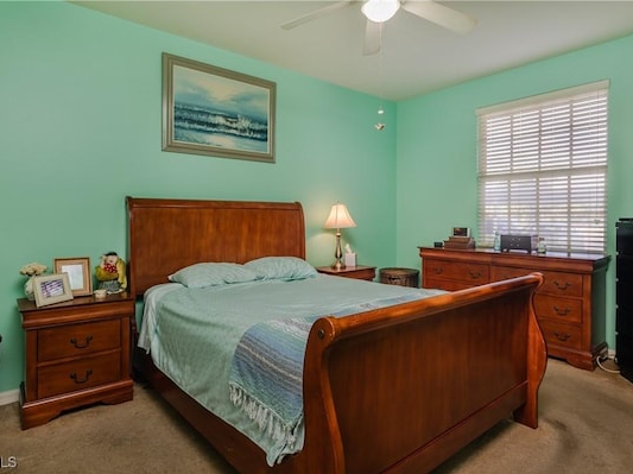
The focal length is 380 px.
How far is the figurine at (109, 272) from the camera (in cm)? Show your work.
Edge pixels: (111, 251), (111, 293)
Actual size ≈ 29.2 cm
Apparent size = 293 − 251 = 42 px
Distance = focal length × actual size ÷ apparent size = 380 × 29.2 ÷ 42 = 264.2 cm
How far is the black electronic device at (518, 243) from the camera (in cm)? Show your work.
Edge pixels: (499, 242), (537, 244)
Actual size ≈ 34.6 cm
Apparent size = √((537 − 499)² + (244 − 242)²) = 38 px
Distance = focal length × actual size ÷ apparent size = 380 × 34.6 ÷ 38 = 346.0 cm
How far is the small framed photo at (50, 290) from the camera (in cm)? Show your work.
Edge pixels: (33, 293), (70, 286)
Actual size ≈ 22.6 cm
Apparent size = √((70 − 33)² + (293 − 286)²) = 38 px
Distance = focal length × actual size ÷ apparent size = 380 × 22.6 ÷ 38 = 226.0 cm
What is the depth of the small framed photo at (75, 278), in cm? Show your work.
Edge pixels: (75, 257), (75, 297)
Actual size ≈ 27.0 cm
Apparent size = 297 − 257 = 40 px
Distance = focal length × actual size ÷ apparent size = 380 × 27.0 ÷ 40 = 256.5 cm
